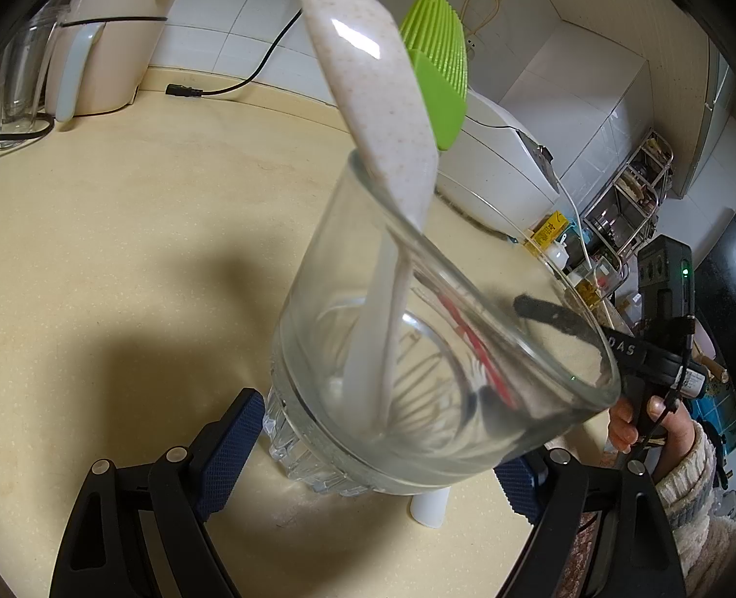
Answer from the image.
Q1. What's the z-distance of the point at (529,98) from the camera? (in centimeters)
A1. 57

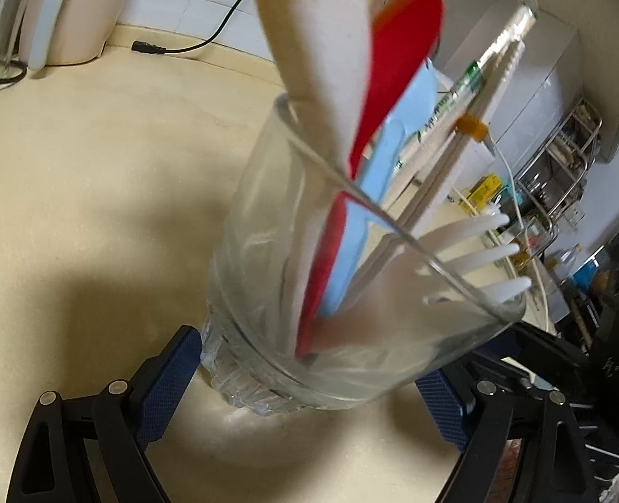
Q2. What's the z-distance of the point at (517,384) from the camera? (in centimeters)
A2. 9

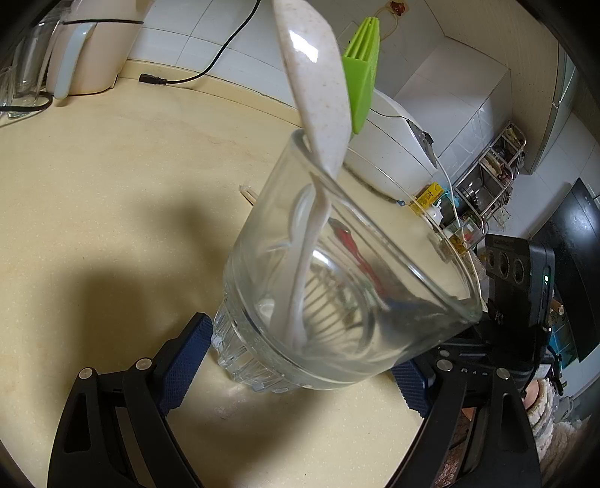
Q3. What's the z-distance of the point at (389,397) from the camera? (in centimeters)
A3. 15

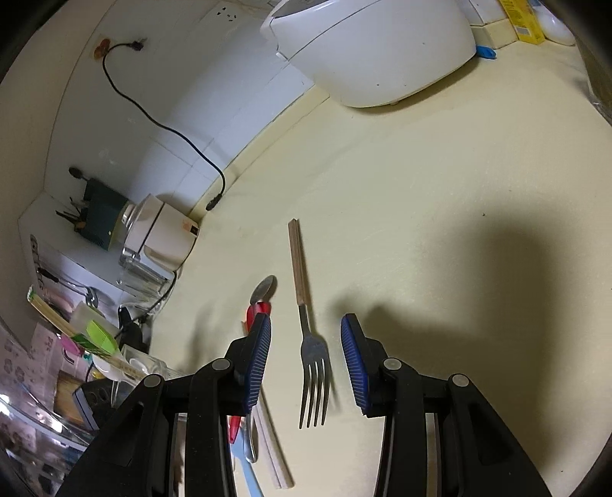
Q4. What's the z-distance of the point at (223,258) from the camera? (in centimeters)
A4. 39

